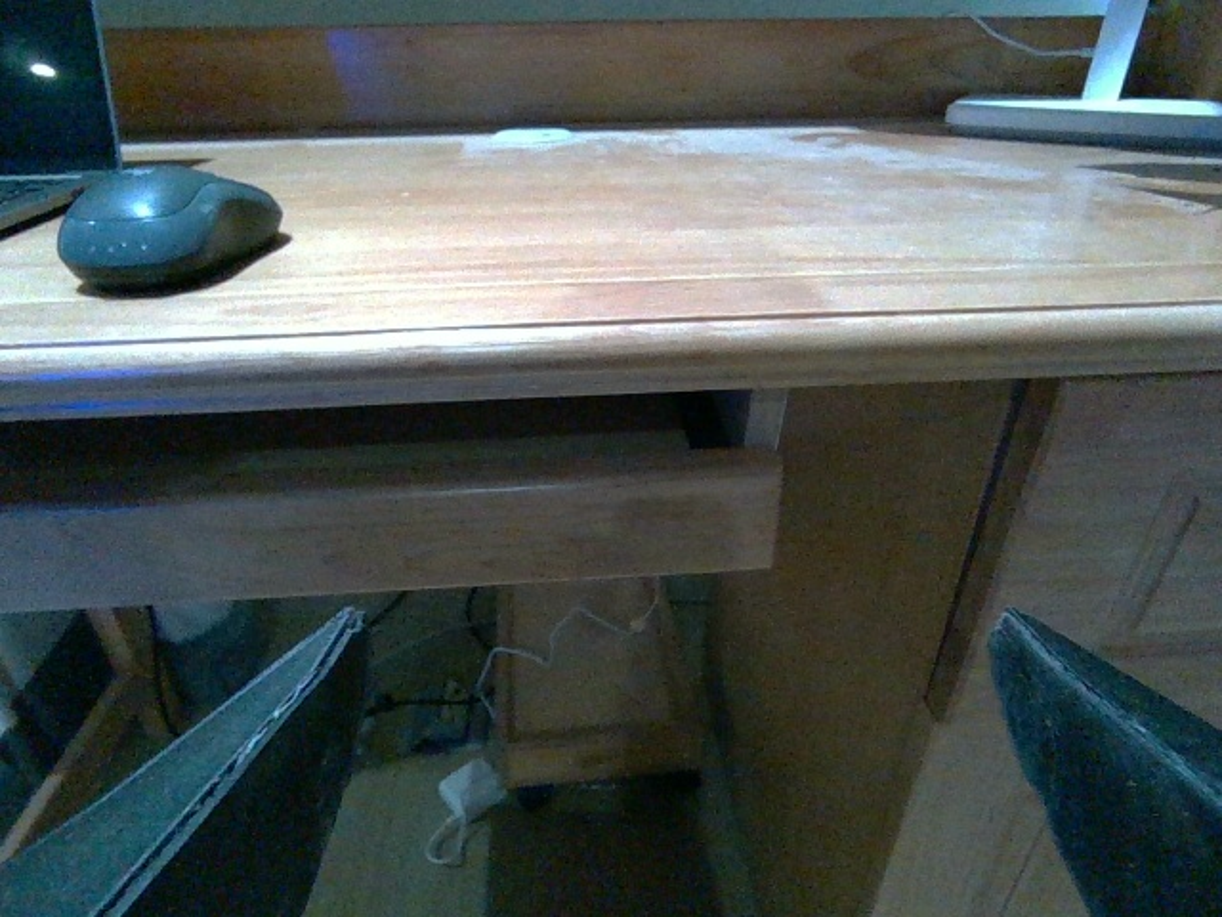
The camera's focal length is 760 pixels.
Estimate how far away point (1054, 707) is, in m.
0.088
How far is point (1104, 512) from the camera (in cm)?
32.2
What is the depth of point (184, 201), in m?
0.285
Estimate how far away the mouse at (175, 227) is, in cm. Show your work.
Physical size ≈ 8.5 cm
Edges: (60, 227), (279, 227)
Size in pixels = 279 - 60 = 219 px
Depth = focal length · physical size / size in pixels = 760 · 8.5 / 219 = 29.5 cm
